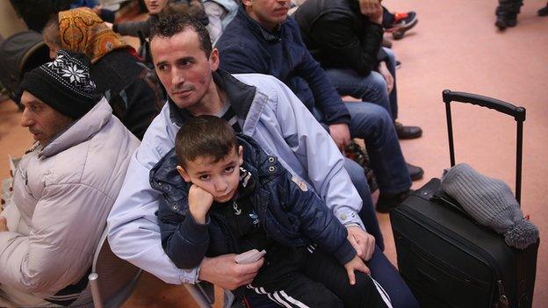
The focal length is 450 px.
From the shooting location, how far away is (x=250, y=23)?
184 centimetres

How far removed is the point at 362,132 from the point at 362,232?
0.76 m

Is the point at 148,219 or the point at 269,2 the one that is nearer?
the point at 148,219

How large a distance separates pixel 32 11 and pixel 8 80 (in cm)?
126

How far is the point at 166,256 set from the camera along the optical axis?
127cm

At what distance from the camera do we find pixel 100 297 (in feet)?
4.85

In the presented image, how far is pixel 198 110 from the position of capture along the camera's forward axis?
1431 millimetres

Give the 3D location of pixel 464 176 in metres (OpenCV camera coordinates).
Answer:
(0.58, 0.07, 1.37)

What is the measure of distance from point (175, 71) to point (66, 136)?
1.45 ft

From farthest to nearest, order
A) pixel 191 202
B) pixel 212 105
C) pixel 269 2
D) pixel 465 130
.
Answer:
1. pixel 465 130
2. pixel 269 2
3. pixel 212 105
4. pixel 191 202

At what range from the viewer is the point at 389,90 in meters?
2.47

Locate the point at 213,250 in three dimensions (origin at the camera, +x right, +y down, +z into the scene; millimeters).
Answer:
(-176, 283, 1311)

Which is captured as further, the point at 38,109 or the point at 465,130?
the point at 465,130

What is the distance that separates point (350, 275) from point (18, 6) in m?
4.72

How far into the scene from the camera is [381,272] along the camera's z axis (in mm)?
1396

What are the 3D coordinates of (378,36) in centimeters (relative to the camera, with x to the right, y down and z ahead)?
(50, -57, 215)

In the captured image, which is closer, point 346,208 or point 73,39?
point 346,208

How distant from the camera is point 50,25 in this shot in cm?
212

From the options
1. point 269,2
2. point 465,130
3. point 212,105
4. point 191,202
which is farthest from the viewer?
point 465,130

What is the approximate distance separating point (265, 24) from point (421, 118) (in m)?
1.43

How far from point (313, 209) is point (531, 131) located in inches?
71.7

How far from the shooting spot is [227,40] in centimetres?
183

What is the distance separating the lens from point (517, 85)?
2.92 m
